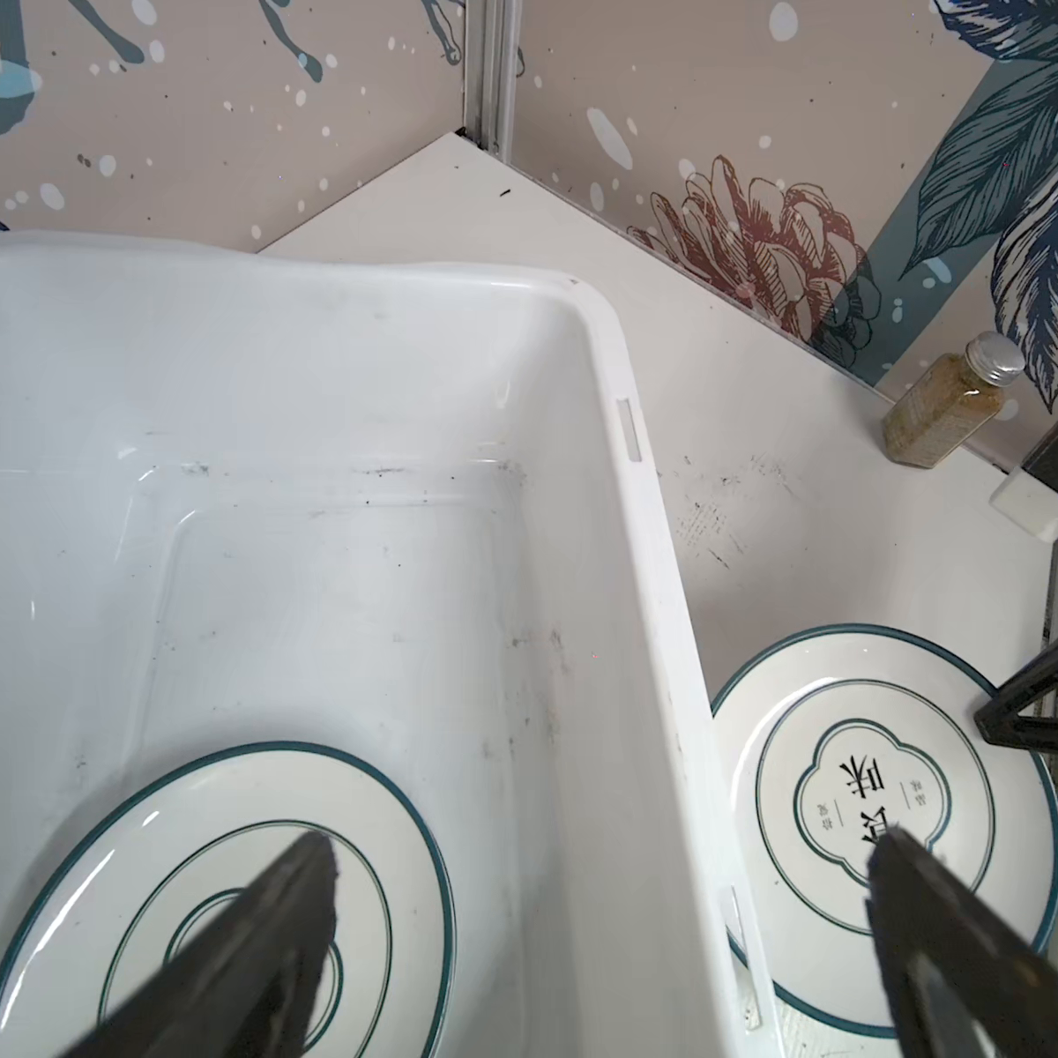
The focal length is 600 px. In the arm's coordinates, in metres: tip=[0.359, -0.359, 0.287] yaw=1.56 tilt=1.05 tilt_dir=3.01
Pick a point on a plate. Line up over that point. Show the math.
Plate: pixel (189, 839)
Spot straight below the gripper: (496, 908)
Gap right in the image ≈ -0.148 m
Gap up in the image ≈ 0.026 m
Image right, in the arm's axes = (cos(yaw), sin(yaw)) = (cos(1.56), sin(1.56)) = (0.011, 1.000)
Image up, in the arm's axes = (-sin(yaw), cos(yaw)) = (-1.000, 0.011)
Move = gap right × image right + gap up × image up = -0.148 × (0.011, 1.000) + 0.026 × (-1.000, 0.011) = (-0.028, -0.148) m
New position = tip + move = (0.359, -0.359) + (-0.028, -0.148) = (0.331, -0.507) m
Distance to move = √((-0.028)² + (-0.148)²) = 0.151 m
Lined up already (within 0.02 m)? 0.151 ≥ 0.02, so no
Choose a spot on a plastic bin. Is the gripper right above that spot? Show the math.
Plastic bin: pixel (195, 501)
Spot straight below the gripper: (496, 908)
Gap right in the image ≈ -0.208 m
Gap up in the image ≈ 0.209 m
Image right, in the arm's axes = (cos(yaw), sin(yaw)) = (cos(1.56), sin(1.56)) = (0.011, 1.000)
Image up, in the arm's axes = (-sin(yaw), cos(yaw)) = (-1.000, 0.011)
Move = gap right × image right + gap up × image up = -0.208 × (0.011, 1.000) + 0.209 × (-1.000, 0.011) = (-0.211, -0.206) m
New position = tip + move = (0.359, -0.359) + (-0.211, -0.206) = (0.148, -0.565) m
Distance to move = √((-0.211)² + (-0.206)²) = 0.295 m
Lined up (within 0.02 m)? 0.295 ≥ 0.02, so no
